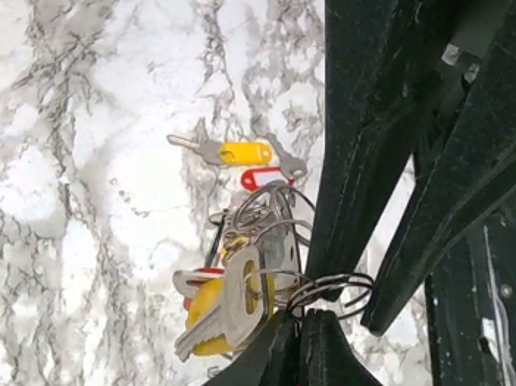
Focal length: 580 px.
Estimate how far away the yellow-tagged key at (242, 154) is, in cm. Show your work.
Real size ≈ 4.8 cm
Endpoints: (219, 154), (272, 154)
Size in the image = 272 − 219 = 53 px
Depth = focal length × real size / size in the image = 580 × 4.8 / 53 = 52.5 cm
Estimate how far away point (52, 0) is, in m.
0.516
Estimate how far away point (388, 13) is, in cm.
9.9
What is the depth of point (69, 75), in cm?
49.2
